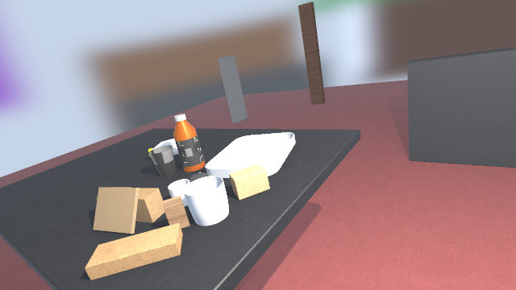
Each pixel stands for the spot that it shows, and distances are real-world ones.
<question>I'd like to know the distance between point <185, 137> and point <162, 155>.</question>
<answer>7.9 centimetres</answer>
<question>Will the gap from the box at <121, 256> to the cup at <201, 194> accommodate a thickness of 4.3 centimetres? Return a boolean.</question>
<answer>false</answer>
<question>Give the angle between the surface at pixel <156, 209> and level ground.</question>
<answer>90°</answer>
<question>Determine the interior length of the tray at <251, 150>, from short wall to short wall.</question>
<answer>24.1 centimetres</answer>
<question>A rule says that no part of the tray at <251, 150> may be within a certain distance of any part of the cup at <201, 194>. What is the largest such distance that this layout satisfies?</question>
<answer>11.5 centimetres</answer>
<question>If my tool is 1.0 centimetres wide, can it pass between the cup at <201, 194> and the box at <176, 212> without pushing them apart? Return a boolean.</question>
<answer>false</answer>
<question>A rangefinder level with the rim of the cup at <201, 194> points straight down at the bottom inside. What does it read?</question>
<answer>5.9 centimetres</answer>
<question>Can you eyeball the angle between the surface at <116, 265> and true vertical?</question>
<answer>0°</answer>
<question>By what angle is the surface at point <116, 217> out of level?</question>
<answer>57°</answer>
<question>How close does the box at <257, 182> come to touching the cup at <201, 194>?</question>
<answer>2.7 centimetres</answer>
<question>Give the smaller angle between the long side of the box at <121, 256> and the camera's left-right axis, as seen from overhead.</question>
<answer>11°</answer>
